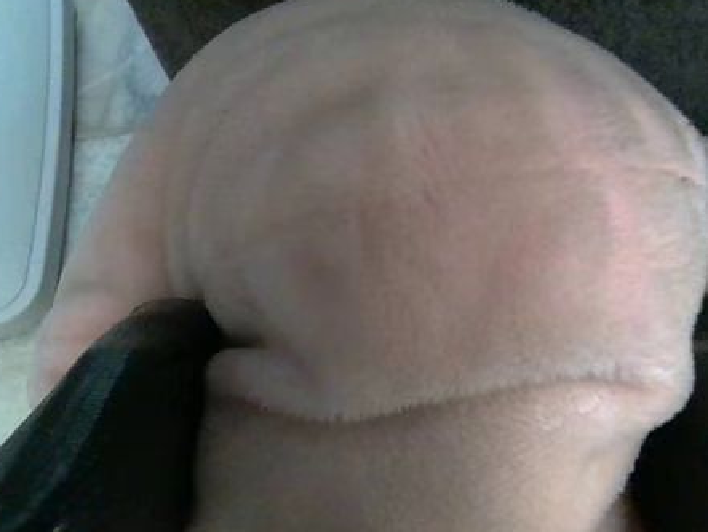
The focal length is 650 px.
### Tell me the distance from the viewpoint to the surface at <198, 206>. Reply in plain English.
Around 8.0 centimeters.

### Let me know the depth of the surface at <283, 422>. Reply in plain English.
Approximately 7.0 centimeters.

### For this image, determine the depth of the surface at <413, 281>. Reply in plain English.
Looks like 6.1 centimeters.

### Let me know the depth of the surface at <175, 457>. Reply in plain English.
About 7.6 centimeters.

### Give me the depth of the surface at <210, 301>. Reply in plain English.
The camera is 8.1 centimeters from the surface at <210, 301>.

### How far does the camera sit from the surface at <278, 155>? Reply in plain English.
Close to 7.0 centimeters.

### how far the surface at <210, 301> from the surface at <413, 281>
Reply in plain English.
About 3.1 centimeters, straight-line.

